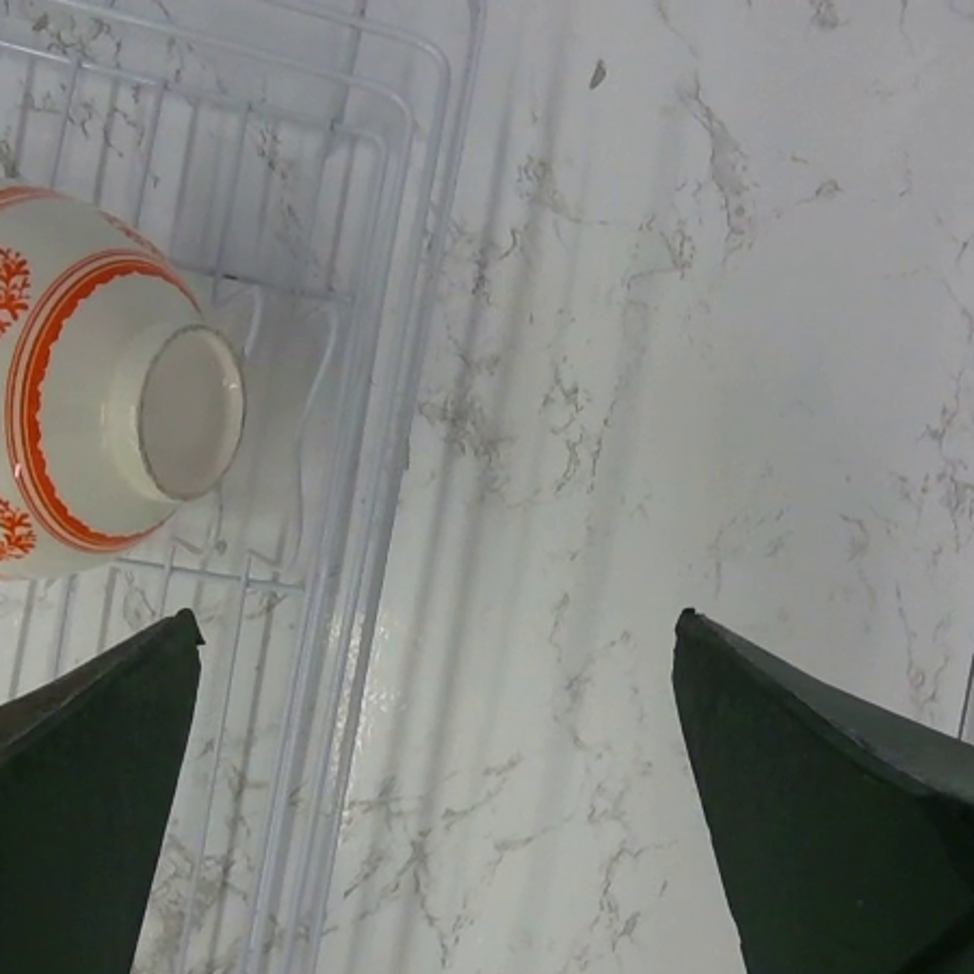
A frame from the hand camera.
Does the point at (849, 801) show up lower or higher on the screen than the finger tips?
lower

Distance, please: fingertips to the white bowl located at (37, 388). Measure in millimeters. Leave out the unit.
119

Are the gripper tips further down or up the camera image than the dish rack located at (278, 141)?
down

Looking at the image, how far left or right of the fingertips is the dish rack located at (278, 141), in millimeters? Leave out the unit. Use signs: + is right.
-61

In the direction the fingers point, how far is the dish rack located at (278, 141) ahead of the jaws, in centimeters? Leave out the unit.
24.2

